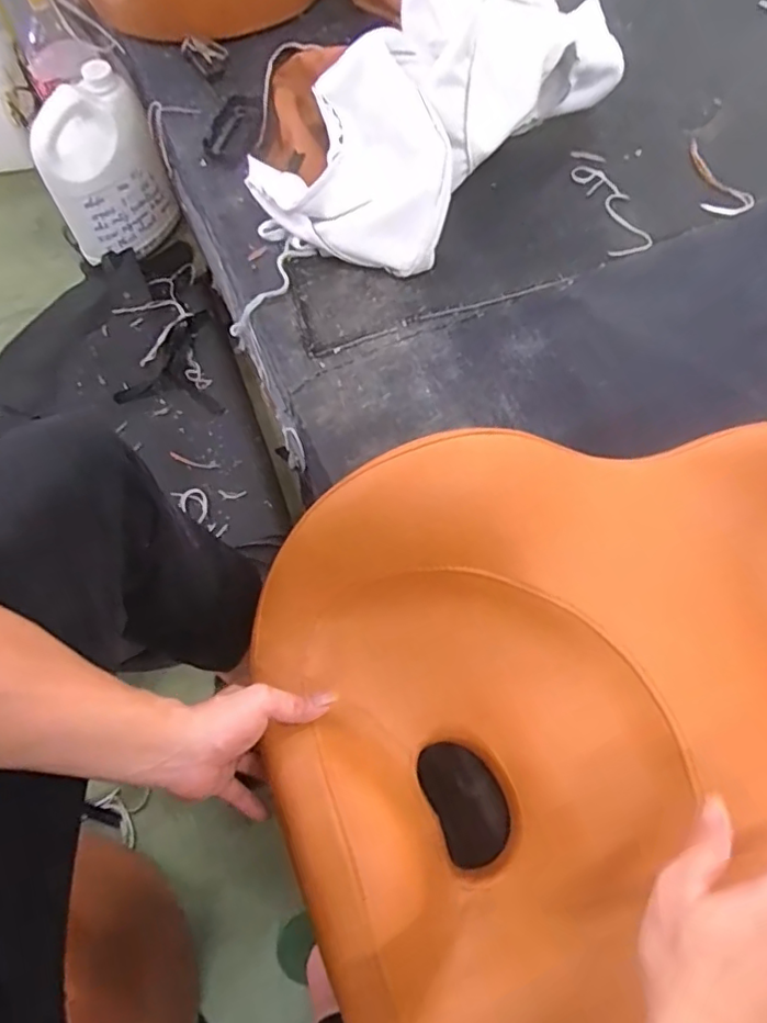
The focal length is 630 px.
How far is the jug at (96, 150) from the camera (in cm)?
101.9
